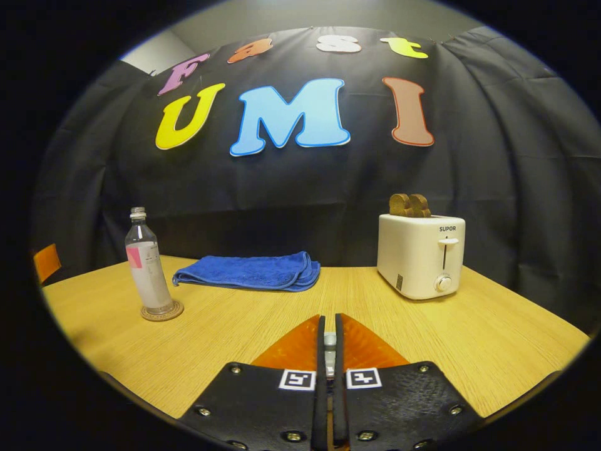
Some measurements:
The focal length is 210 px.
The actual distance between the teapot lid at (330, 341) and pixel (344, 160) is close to 50 centimetres.
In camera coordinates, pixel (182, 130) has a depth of 55 centimetres.
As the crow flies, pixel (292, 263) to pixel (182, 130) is 64 centimetres.
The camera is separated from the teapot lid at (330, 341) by 10 centimetres.
